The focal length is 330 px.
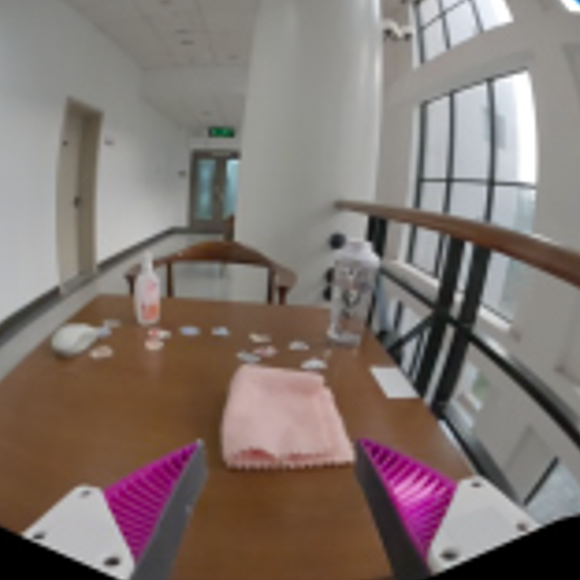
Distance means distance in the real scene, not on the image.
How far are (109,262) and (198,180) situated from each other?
395.9 cm

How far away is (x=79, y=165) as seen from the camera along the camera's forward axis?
323.2cm

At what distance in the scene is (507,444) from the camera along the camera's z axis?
6.880 feet

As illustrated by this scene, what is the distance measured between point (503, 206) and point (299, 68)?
11.343ft

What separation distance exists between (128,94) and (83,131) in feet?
4.010

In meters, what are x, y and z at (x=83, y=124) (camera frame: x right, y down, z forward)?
(-2.536, -2.177, 3.075)

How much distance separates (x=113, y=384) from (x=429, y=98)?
5996 millimetres

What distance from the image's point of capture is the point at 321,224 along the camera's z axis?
1746 millimetres

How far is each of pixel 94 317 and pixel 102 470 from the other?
468 mm

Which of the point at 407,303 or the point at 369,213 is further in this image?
the point at 407,303

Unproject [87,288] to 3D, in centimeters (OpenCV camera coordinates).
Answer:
(-225.2, -6.6, 313.6)

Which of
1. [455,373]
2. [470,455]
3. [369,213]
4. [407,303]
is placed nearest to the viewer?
[470,455]

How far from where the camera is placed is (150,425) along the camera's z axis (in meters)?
0.357

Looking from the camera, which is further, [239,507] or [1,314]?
[1,314]

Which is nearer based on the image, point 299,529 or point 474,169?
point 299,529

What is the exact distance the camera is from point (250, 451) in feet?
1.077

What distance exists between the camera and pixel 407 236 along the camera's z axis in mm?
5963

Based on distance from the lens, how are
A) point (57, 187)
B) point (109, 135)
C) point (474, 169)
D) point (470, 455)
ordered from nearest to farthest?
point (470, 455) < point (57, 187) < point (109, 135) < point (474, 169)

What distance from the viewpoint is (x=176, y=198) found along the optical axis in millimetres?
7485

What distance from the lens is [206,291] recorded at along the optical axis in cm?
355.6

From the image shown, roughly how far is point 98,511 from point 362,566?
252 millimetres

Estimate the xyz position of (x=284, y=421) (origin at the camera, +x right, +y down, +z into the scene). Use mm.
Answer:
(-6, 162, 379)

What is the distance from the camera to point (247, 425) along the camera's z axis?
359mm
